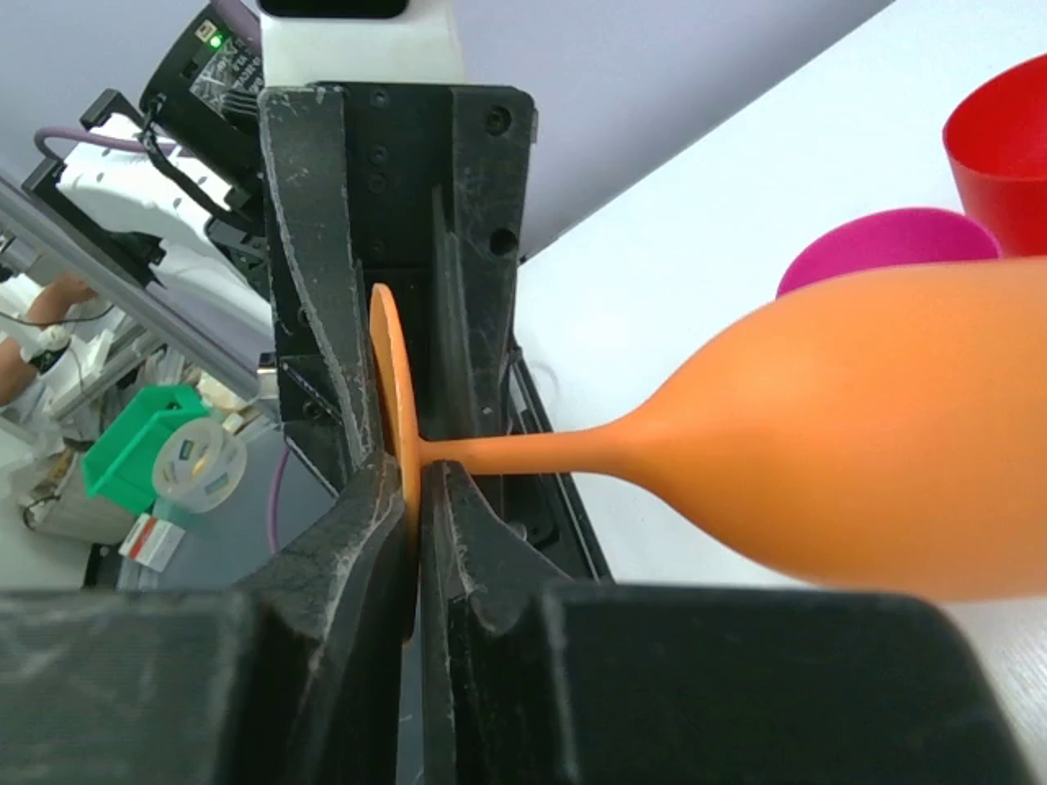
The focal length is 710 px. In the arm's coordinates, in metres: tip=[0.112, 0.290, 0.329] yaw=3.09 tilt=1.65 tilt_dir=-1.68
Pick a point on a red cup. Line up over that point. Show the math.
Red cup: pixel (1036, 130)
Where the gripper would land: below the image
Error right in the image ≈ 0.213 m
Error up in the image ≈ 0.219 m
Image right, in the arm's axes = (cos(yaw), sin(yaw)) = (cos(3.09), sin(3.09)) = (-0.999, 0.052)
Image up, in the arm's axes = (-sin(yaw), cos(yaw)) = (-0.052, -0.999)
Move = error right × image right + error up × image up = 0.213 × (-0.999, 0.052) + 0.219 × (-0.052, -0.999) = (-0.224, -0.208) m
Goal = tip + move = (0.112, 0.290) + (-0.224, -0.208) = (-0.112, 0.082) m
Length of the move = √((-0.224)² + (-0.208)²) = 0.306 m
Lined up before the move (within 0.02 m)? 0.306 ≥ 0.02, so no
